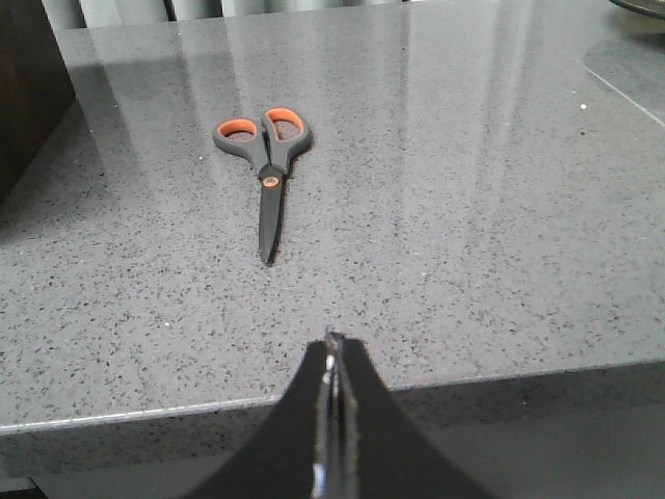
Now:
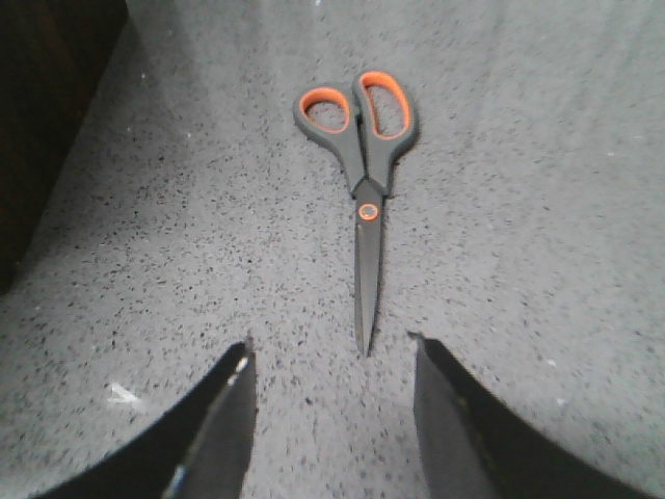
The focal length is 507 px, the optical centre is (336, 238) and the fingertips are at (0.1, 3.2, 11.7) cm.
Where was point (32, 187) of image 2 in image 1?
out of view
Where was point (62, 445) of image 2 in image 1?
out of view
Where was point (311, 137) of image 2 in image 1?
[227, 151]
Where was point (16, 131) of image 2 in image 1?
out of view
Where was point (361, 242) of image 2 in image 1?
[264, 199]
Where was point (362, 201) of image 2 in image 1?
[265, 176]
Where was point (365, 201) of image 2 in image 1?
[268, 175]
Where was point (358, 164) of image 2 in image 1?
[264, 157]
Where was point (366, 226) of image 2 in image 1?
[269, 191]
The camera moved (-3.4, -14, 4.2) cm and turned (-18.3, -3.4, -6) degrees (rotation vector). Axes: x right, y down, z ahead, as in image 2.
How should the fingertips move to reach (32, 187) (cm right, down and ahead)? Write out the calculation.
In image 1: out of view, so can't triangulate
Depth ≈ 29.5 cm
Right of the camera ≈ -17.5 cm
Down from the camera ≈ -2.9 cm
Offset = (right, down, depth) − fingertips = (-17.5, -2.9, 29.5) − (0.1, 3.2, 11.7) = (-17.6, -6.1, 17.8) cm
Between the fingers? no
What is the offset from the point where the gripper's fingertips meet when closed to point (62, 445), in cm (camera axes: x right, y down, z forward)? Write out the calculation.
In image 1: out of view, so can't triangulate
Depth ≈ 23.3 cm
Right of the camera ≈ -12.4 cm
Down from the camera ≈ 9.4 cm
Offset = (right, down, depth) − fingertips = (-12.4, 9.4, 23.3) − (0.1, 3.2, 11.7) = (-12.5, 6.2, 11.6) cm
Between the fingers? no
